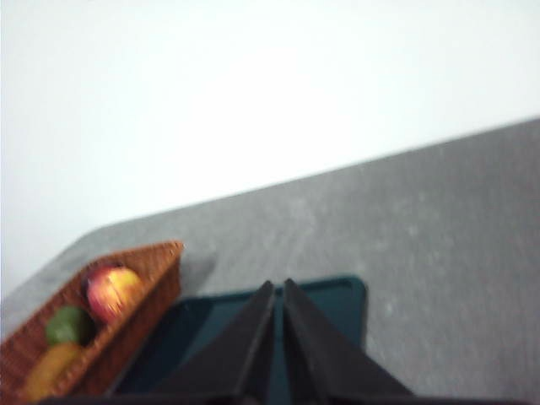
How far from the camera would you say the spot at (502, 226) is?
420 millimeters
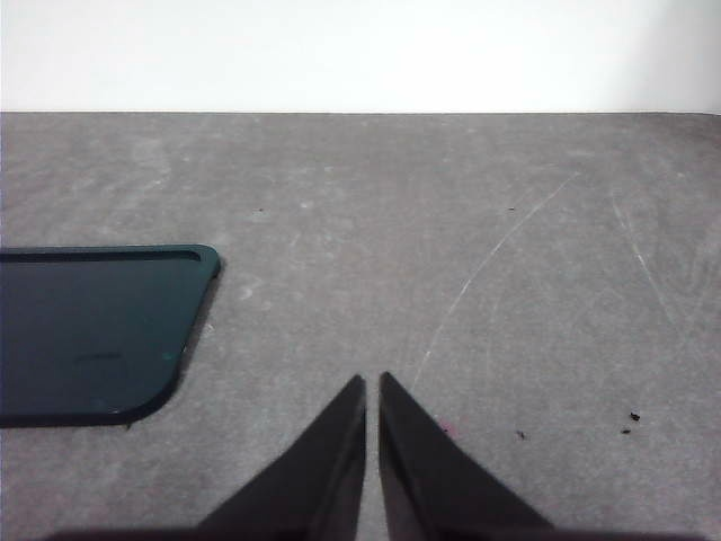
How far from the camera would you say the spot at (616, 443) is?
247 millimeters
